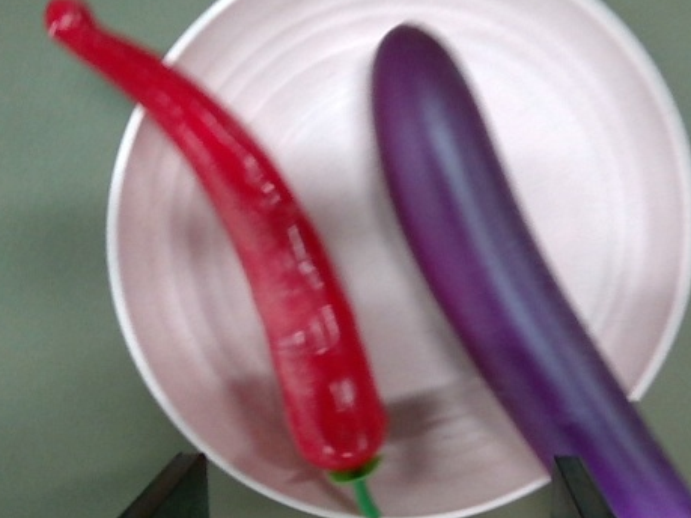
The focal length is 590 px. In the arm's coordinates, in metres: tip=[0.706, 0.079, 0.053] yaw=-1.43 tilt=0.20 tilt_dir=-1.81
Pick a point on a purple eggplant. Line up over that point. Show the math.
Purple eggplant: pixel (496, 289)
Going straight down, the gripper lands at: (374, 437)
Error right in the picture ≈ 0.037 m
Error up in the picture ≈ 0.046 m
Picture right, in the arm's axes = (cos(yaw), sin(yaw)) = (cos(-1.43), sin(-1.43)) = (0.140, -0.990)
Picture up, in the arm's axes = (-sin(yaw), cos(yaw)) = (0.990, 0.140)
Move = error right * picture right + error up * picture up = 0.037 * (0.140, -0.990) + 0.046 * (0.990, 0.140) = (0.051, -0.030) m
Goal = tip + move = (0.706, 0.079) + (0.051, -0.030) = (0.757, 0.049) m
Distance to move = sqrt(0.051^2 + (-0.030)^2) = 0.059 m
Lined up before moving (within 0.02 m)? 0.059 >= 0.02, so no
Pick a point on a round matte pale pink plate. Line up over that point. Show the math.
Round matte pale pink plate: pixel (575, 101)
Going straight down, the gripper lands at: (374, 437)
Error right in the picture ≈ 0.079 m
Error up in the picture ≈ 0.104 m
Picture right, in the arm's axes = (cos(yaw), sin(yaw)) = (cos(-1.43), sin(-1.43)) = (0.140, -0.990)
Picture up, in the arm's axes = (-sin(yaw), cos(yaw)) = (0.990, 0.140)
Move = error right * picture right + error up * picture up = 0.079 * (0.140, -0.990) + 0.104 * (0.990, 0.140) = (0.114, -0.064) m
Goal = tip + move = (0.706, 0.079) + (0.114, -0.064) = (0.820, 0.015) m
Distance to move = sqrt(0.114^2 + (-0.064)^2) = 0.131 m
Lined up before moving (within 0.02 m)? 0.131 >= 0.02, so no
